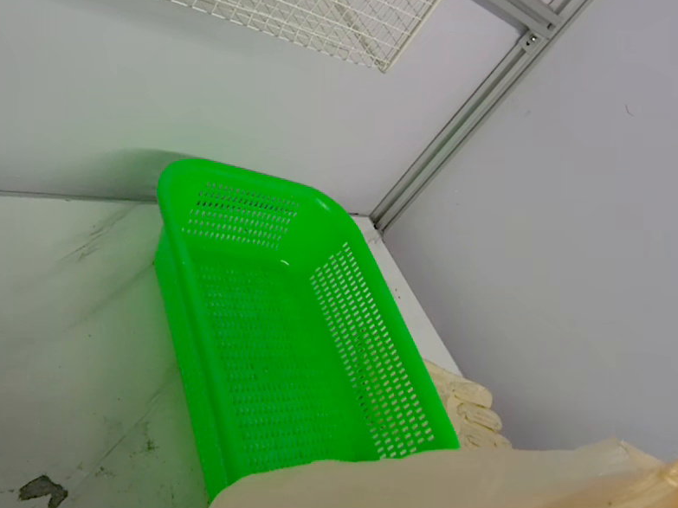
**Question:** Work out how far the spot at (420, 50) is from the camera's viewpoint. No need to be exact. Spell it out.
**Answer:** Seventy-five centimetres.

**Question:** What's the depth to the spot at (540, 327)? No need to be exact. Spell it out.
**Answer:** Eighty-four centimetres.

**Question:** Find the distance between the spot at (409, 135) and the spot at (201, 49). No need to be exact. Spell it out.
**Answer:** Thirty-nine centimetres.

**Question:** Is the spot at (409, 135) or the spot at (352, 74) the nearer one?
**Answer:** The spot at (352, 74).

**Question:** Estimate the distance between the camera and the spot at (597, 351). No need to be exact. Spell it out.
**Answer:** Seventy-nine centimetres.

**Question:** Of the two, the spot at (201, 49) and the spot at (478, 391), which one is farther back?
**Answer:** The spot at (478, 391).

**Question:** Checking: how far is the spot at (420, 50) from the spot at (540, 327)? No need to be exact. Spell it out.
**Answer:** Forty centimetres.

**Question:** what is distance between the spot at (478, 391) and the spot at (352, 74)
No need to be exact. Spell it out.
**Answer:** Forty-four centimetres.

